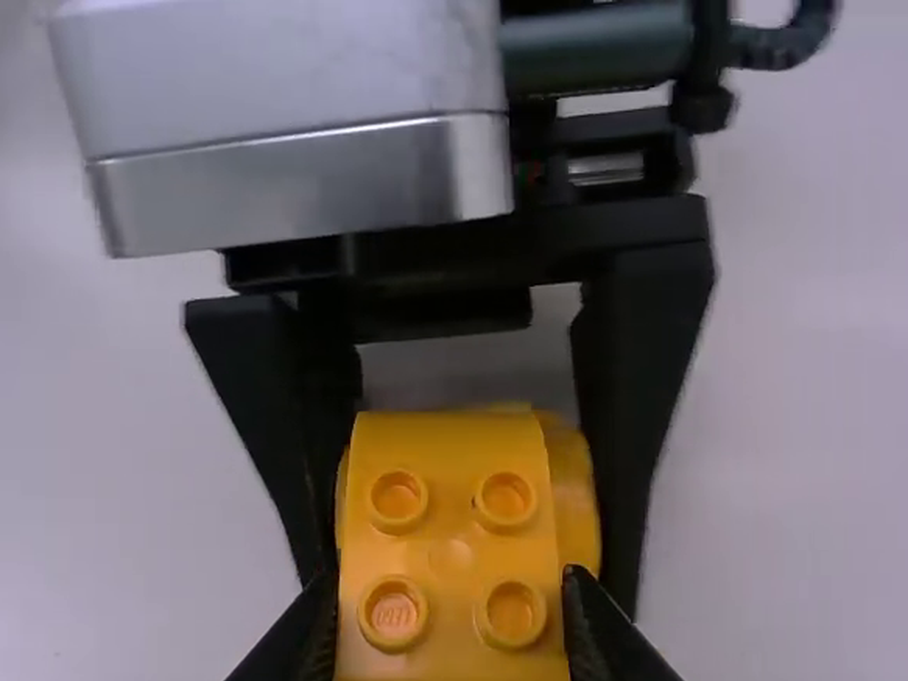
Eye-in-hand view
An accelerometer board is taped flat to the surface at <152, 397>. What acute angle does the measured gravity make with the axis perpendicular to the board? about 0 deg
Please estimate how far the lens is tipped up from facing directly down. about 38 deg
